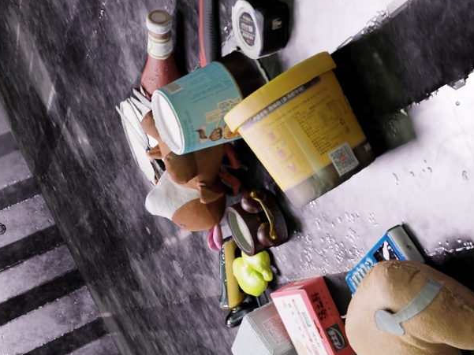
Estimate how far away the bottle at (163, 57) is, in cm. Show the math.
Opposite edges: (157, 9), (151, 94)
True size across the line of sight: about 12.4 cm
Size in pixels = sqrt((157 - 151)^2 + (94 - 9)^2) = 85 px
Focal length: about 720 px
Depth = focal length * true size / size in pixels = 720 * 12.4 / 85 = 105.0 cm
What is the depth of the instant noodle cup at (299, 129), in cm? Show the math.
Opposite edges: (227, 129), (332, 59)
True size across the line of sight: about 12.3 cm
Size in pixels = sqrt((332 - 227)^2 + (129 - 59)^2) = 126 px
Depth = focal length * true size / size in pixels = 720 * 12.3 / 126 = 70.3 cm
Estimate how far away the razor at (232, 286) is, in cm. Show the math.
Opposite edges: (225, 239), (248, 313)
True size across the line of sight: about 12.7 cm
Size in pixels = sqrt((248 - 225)^2 + (313 - 239)^2) = 77 px
Depth = focal length * true size / size in pixels = 720 * 12.7 / 77 = 118.8 cm
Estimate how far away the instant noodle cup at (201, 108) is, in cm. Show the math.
Opposite edges: (158, 133), (264, 81)
True size across the line of sight: about 14.0 cm
Size in pixels = sqrt((264 - 158)^2 + (133 - 81)^2) = 118 px
Depth = focal length * true size / size in pixels = 720 * 14.0 / 118 = 85.4 cm
